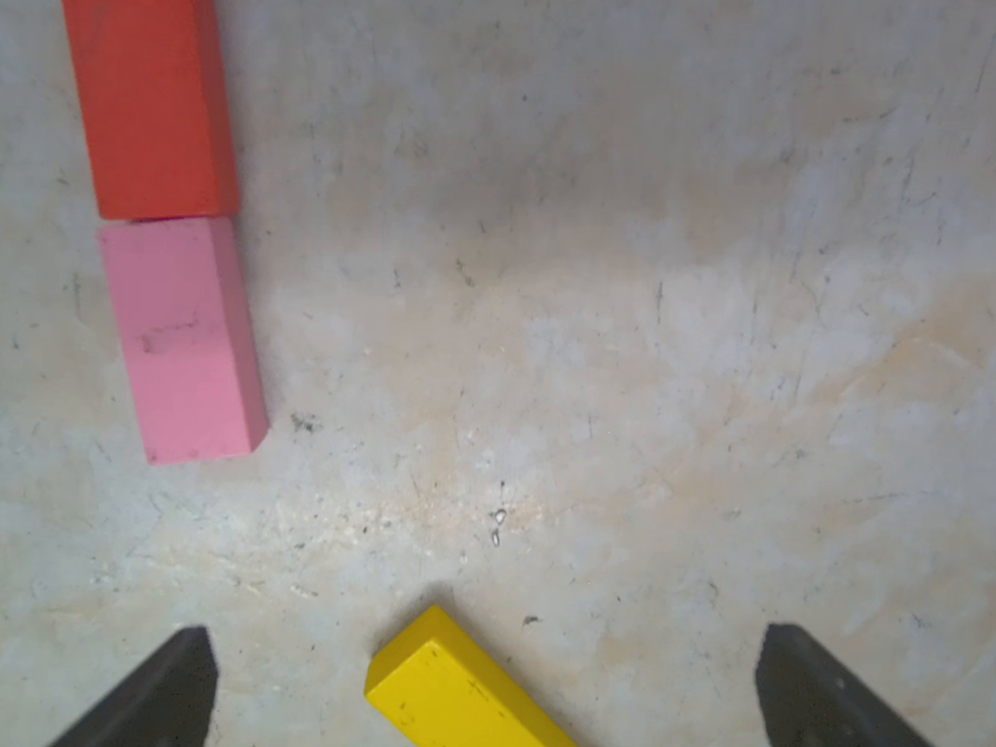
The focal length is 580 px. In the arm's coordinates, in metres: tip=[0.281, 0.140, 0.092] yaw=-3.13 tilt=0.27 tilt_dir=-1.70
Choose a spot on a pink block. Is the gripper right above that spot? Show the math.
Pink block: at (180, 340)
Going straight down, the gripper lands at: (487, 427)
Error right in the image ≈ -0.079 m
Error up in the image ≈ 0.029 m
Image right, in the arm's axes = (cos(yaw), sin(yaw)) = (cos(-3.13), sin(-3.13)) = (-1.000, -0.012)
Image up, in the arm's axes = (-sin(yaw), cos(yaw)) = (0.012, -1.000)
Move = error right × image right + error up × image up = -0.079 × (-1.000, -0.012) + 0.029 × (0.012, -1.000) = (0.079, -0.028) m
Goal = tip + move = (0.281, 0.140) + (0.079, -0.028) = (0.360, 0.112) m
Length of the move = √(0.079² + (-0.028)²) = 0.084 m
Lined up (within 0.02 m)? 0.084 ≥ 0.02, so no
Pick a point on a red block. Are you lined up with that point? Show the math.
Red block: at (146, 76)
Going straight down, the gripper lands at: (487, 427)
Error right in the image ≈ -0.080 m
Error up in the image ≈ 0.088 m
Image right, in the arm's axes = (cos(yaw), sin(yaw)) = (cos(-3.13), sin(-3.13)) = (-1.000, -0.012)
Image up, in the arm's axes = (-sin(yaw), cos(yaw)) = (0.012, -1.000)
Move = error right × image right + error up × image up = -0.080 × (-1.000, -0.012) + 0.088 × (0.012, -1.000) = (0.081, -0.087) m
Goal = tip + move = (0.281, 0.140) + (0.081, -0.087) = (0.362, 0.053) m
Length of the move = √(0.081² + (-0.087)²) = 0.119 m
Lined up (within 0.02 m)? 0.119 ≥ 0.02, so no
